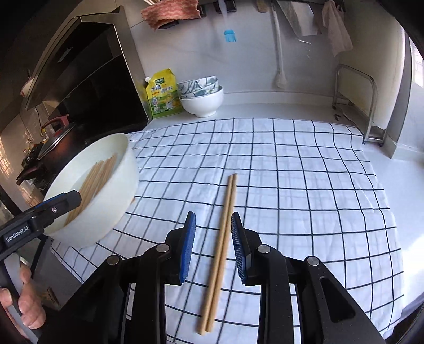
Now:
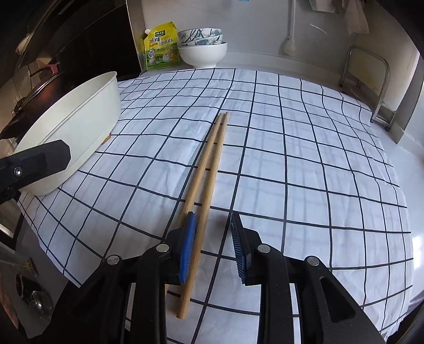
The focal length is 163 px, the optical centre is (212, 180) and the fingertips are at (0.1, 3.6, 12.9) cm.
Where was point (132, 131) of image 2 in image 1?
[154, 194]
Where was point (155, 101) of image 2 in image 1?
[168, 161]
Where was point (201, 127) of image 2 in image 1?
[211, 190]
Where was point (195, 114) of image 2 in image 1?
[204, 176]
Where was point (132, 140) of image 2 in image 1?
[155, 204]
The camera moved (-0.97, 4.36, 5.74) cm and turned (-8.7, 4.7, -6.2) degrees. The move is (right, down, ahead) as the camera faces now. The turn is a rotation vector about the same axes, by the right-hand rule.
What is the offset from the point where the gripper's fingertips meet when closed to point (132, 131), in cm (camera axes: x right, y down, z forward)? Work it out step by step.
In image 1: (154, 194)
Lens distortion: too large to triangulate
Estimated depth ≈ 21.4 cm
Right of the camera ≈ -12.0 cm
Down from the camera ≈ -7.3 cm
Offset = (right, down, depth) - fingertips = (-12.0, -7.3, 21.4) - (0.1, 3.6, 12.9) = (-12.1, -10.9, 8.5) cm
Is that point where the fingertips would close? no
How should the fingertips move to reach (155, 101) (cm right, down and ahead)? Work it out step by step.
In image 1: (168, 161)
Lens distortion: too large to triangulate
Estimated depth ≈ 26.5 cm
Right of the camera ≈ -10.8 cm
Down from the camera ≈ -14.7 cm
Offset = (right, down, depth) - fingertips = (-10.8, -14.7, 26.5) - (0.1, 3.6, 12.9) = (-10.9, -18.3, 13.6) cm
Is that point where the fingertips would close? no
